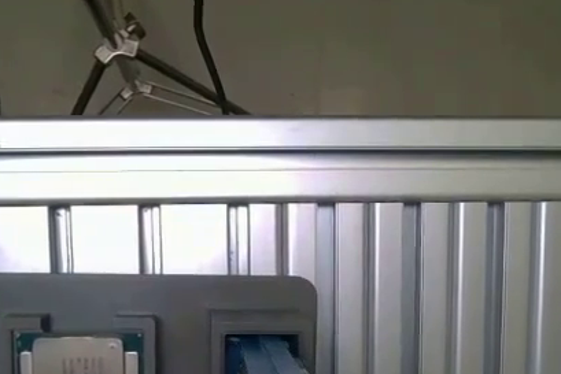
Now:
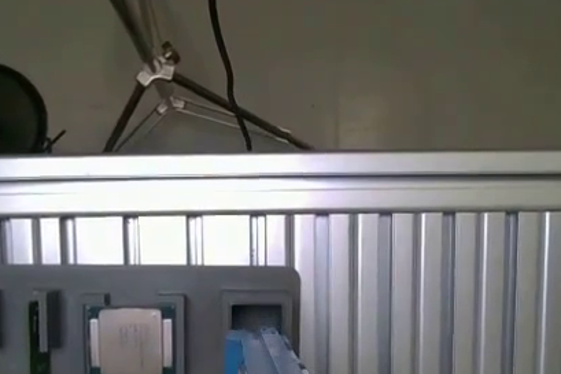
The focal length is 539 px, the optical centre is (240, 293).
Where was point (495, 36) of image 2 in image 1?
[483, 21]
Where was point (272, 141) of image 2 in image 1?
hidden
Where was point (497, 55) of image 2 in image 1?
[485, 41]
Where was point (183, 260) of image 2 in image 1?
[147, 268]
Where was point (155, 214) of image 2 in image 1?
[109, 204]
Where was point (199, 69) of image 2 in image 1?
[168, 50]
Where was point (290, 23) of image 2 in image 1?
[266, 4]
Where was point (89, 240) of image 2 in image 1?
[17, 241]
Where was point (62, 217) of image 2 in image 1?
out of view
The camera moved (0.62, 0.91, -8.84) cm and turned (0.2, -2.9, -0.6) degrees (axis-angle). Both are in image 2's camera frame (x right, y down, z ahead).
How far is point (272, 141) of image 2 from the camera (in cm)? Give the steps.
In image 1: hidden, so can't triangulate
Estimated depth ≈ 110.4 cm
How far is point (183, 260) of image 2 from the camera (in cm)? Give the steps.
In image 1: (147, 268)
Lens distortion: small
With the camera's turn undone = (147, 268) rotated by (-0.2, 2.9, 0.6) degrees = (175, 269)
Disparity in y = 269 - 260 = 9 px, too small to triangulate
Estimated depth ≈ 33.5 cm
